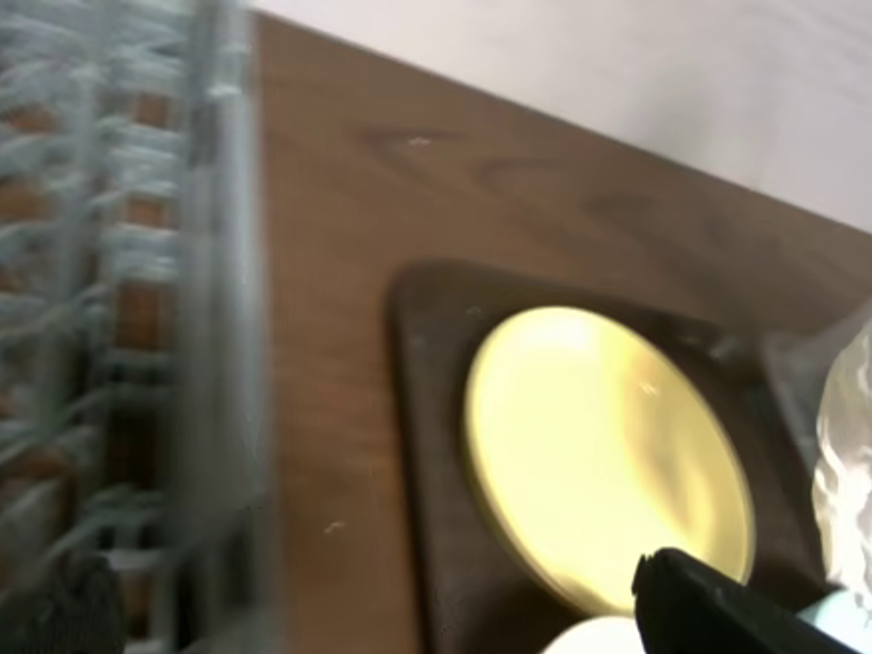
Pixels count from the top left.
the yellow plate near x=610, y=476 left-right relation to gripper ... Right
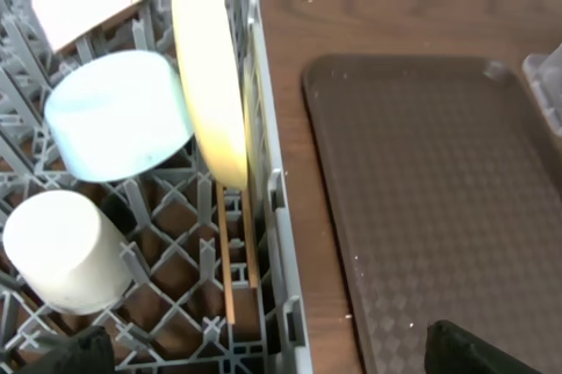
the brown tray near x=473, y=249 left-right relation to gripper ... Right
